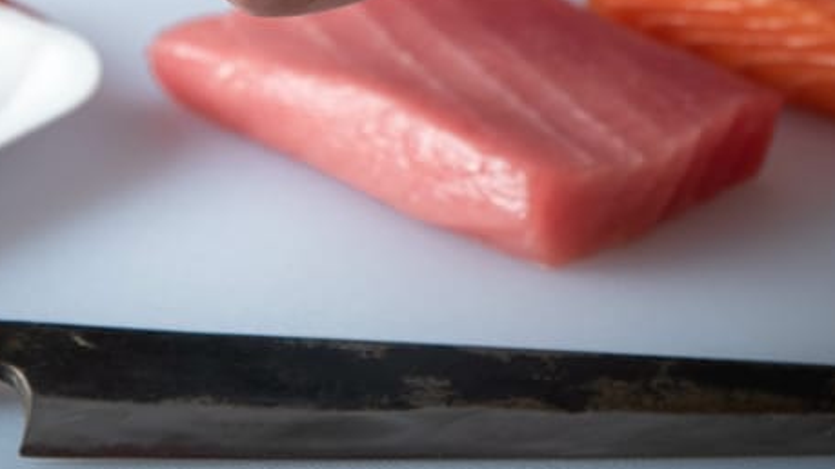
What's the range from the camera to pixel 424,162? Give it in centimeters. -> 66.5cm.
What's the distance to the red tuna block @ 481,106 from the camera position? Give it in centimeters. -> 67.9cm.
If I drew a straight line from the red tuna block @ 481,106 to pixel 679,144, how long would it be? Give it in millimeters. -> 46mm.
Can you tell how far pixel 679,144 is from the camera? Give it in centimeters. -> 66.4cm.
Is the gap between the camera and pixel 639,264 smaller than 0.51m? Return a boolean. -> False
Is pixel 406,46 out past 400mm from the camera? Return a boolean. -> True
